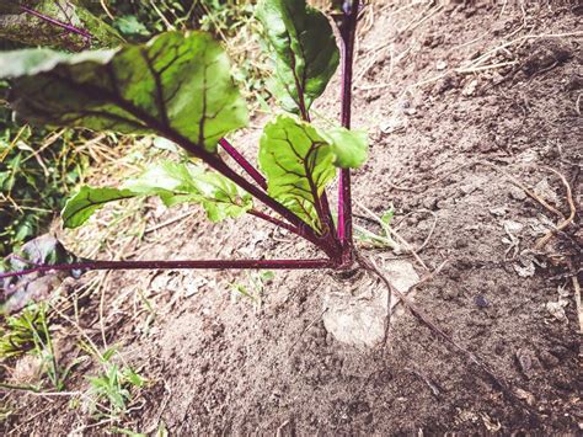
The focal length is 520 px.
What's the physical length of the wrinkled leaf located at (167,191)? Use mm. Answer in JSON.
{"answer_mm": 124}

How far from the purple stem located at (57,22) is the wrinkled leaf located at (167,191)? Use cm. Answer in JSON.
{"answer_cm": 14.8}

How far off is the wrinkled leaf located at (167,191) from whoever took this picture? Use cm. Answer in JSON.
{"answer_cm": 35.0}

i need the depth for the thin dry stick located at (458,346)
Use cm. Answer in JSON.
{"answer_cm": 33.2}

